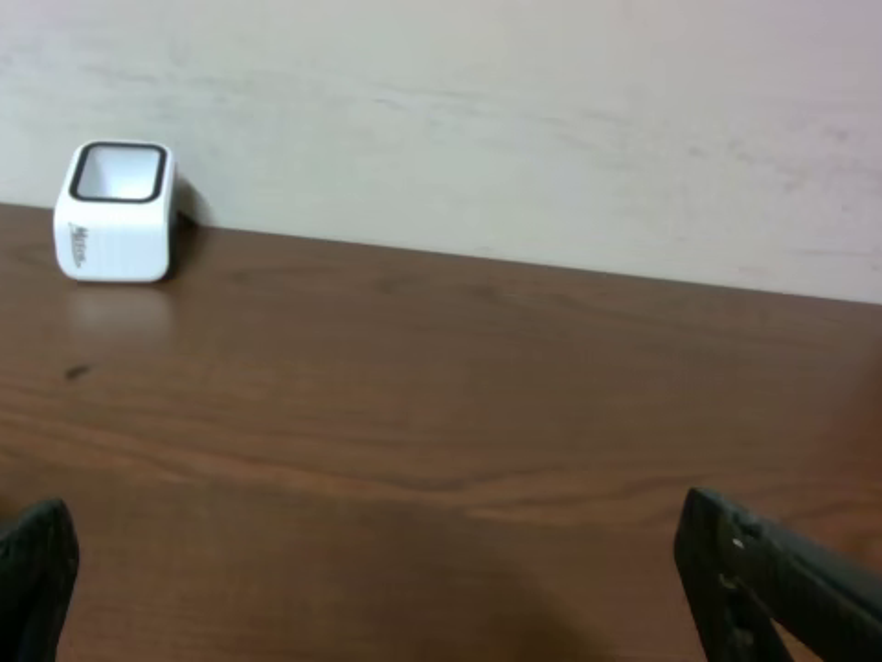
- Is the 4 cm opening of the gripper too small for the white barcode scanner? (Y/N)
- Y
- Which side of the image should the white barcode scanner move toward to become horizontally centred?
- right
